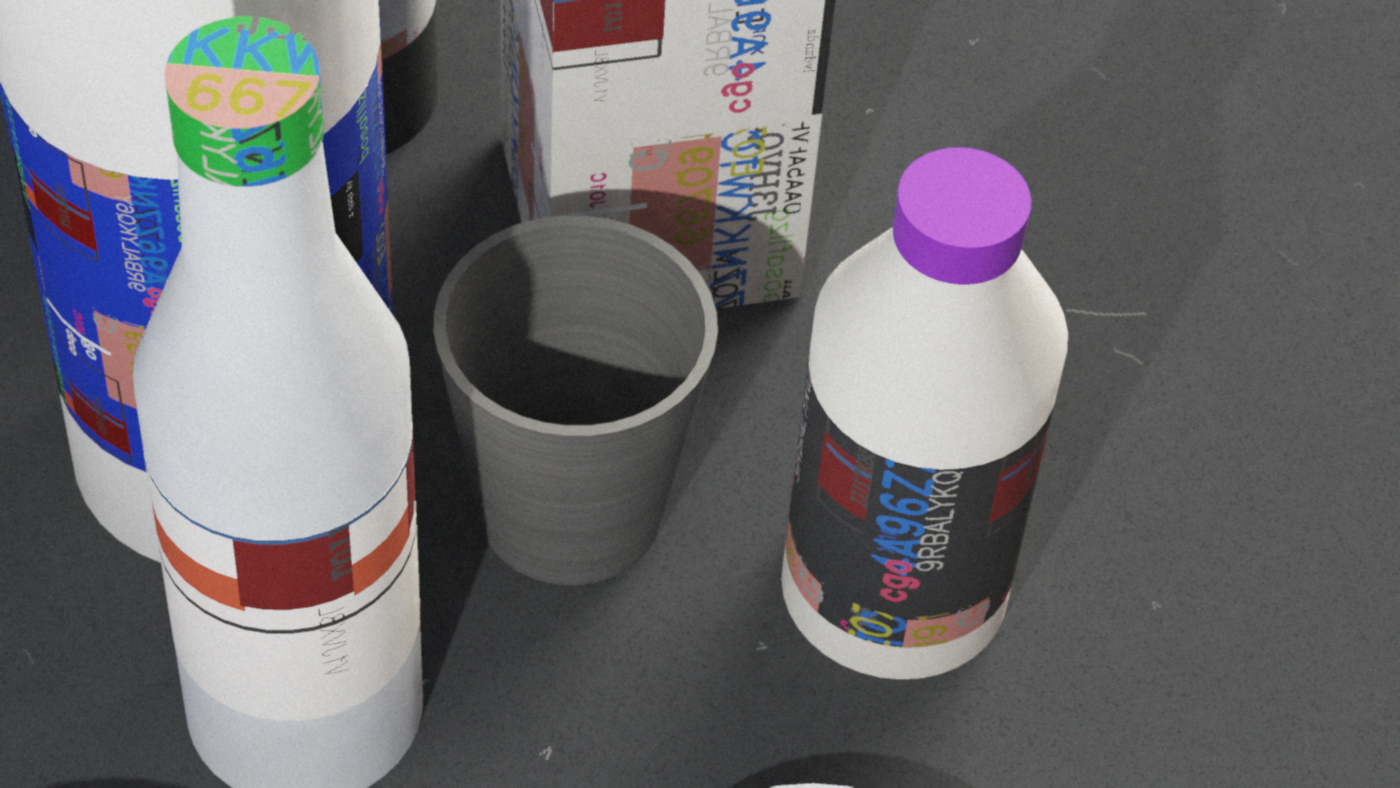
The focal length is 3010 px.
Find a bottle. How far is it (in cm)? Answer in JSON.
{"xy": [277, 437], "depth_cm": 63.6}
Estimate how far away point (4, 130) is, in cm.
88.3
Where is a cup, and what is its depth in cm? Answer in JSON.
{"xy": [573, 362], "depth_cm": 80.0}
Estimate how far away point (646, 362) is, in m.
0.790
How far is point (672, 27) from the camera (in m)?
0.760
